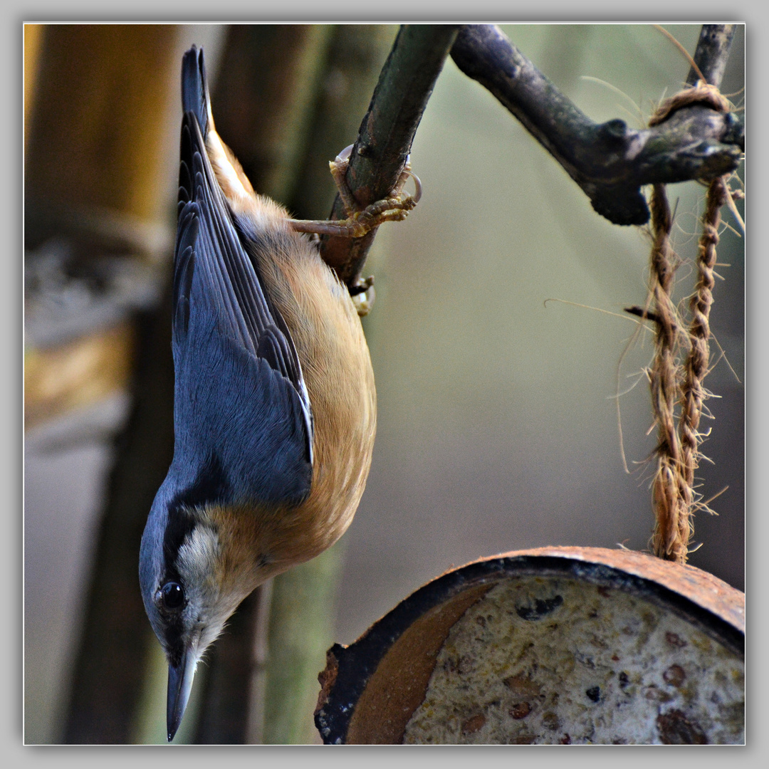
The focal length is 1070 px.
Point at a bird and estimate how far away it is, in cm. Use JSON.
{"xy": [252, 395], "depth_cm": 23.2}
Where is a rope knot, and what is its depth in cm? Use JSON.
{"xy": [690, 99], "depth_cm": 17.9}
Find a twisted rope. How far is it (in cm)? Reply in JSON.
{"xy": [668, 354], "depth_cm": 19.9}
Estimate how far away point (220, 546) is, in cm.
22.9
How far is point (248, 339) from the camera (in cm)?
23.5
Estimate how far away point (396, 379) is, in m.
0.308
